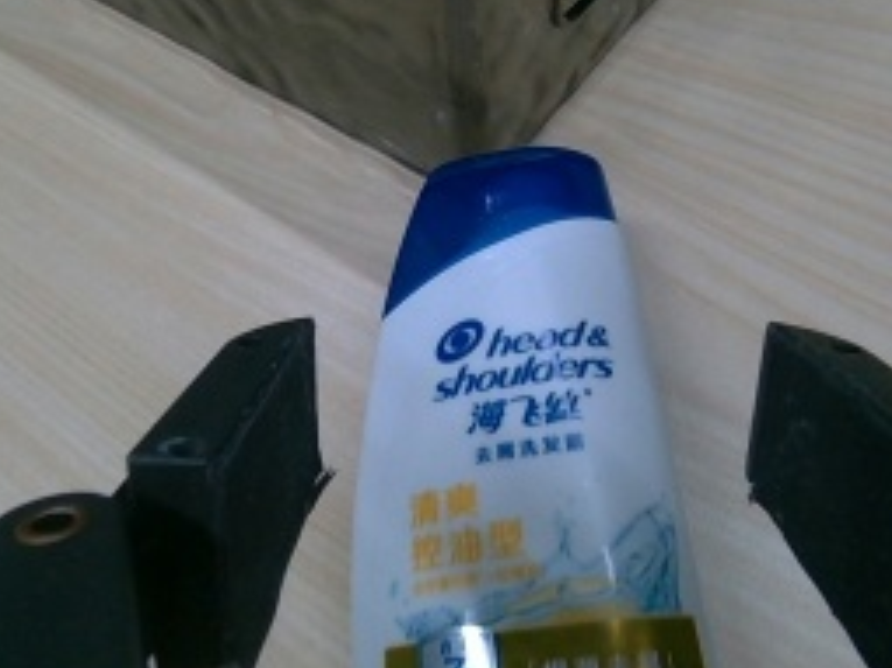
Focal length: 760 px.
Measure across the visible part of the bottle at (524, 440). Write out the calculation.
True size ≈ 5.4 cm
Edges: (365, 440), (662, 440)
Apparent size = 662 - 365 = 297 px
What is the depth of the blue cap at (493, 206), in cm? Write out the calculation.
True size ≈ 4.6 cm
Edges: (403, 244), (597, 163)
Apparent size = √((597 - 403)² + (244 - 163)²) = 210 px
Depth = focal length · true size / apparent size = 760 · 4.6 / 210 = 16.6 cm
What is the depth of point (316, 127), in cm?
21.8
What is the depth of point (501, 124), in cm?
18.8
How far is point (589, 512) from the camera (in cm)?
12.3
